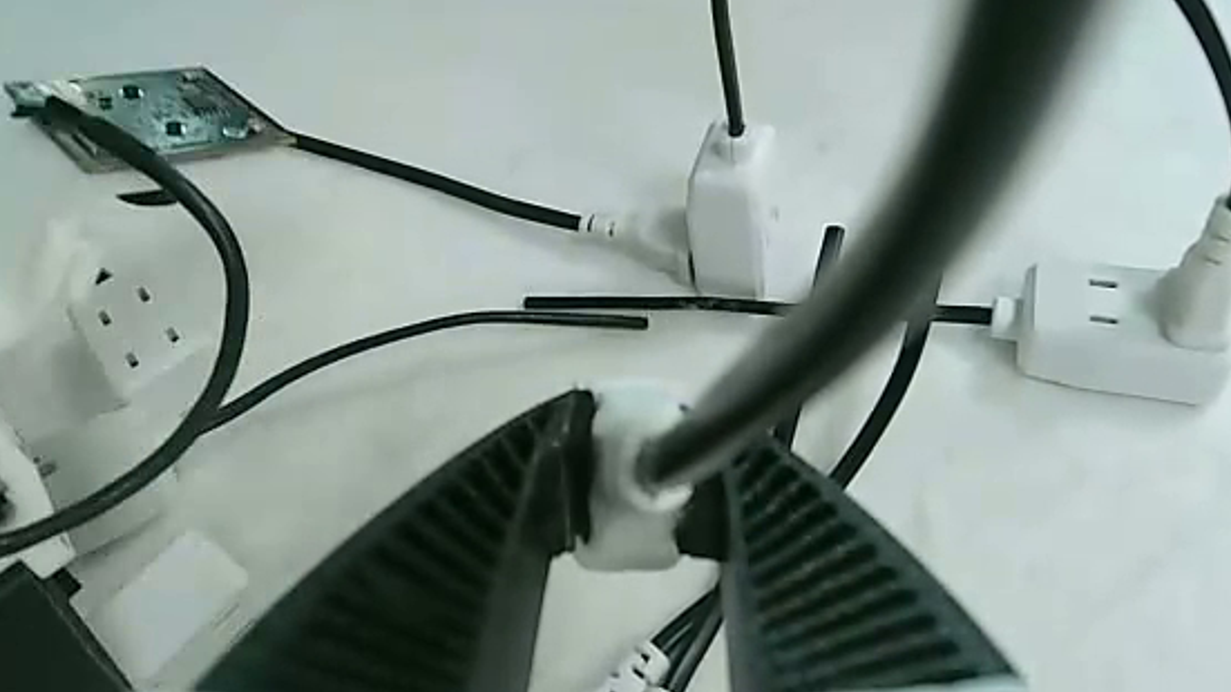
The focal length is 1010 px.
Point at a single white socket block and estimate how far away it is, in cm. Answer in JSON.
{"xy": [729, 213], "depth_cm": 26.4}
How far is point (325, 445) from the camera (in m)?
0.283
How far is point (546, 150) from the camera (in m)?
0.347
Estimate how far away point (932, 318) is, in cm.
27.9
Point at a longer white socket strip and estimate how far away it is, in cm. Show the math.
Position in the image: (1098, 331)
Opposite edges: (1105, 390), (1121, 269)
Size in the image = sqrt((1121 - 1105)^2 + (390 - 269)^2) = 122 px
Actual size ≈ 3.2 cm
Distance from the camera = focal length * actual size / size in the image = 1010 * 3.2 / 122 = 26.5 cm
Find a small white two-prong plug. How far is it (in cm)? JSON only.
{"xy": [622, 519], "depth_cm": 12.2}
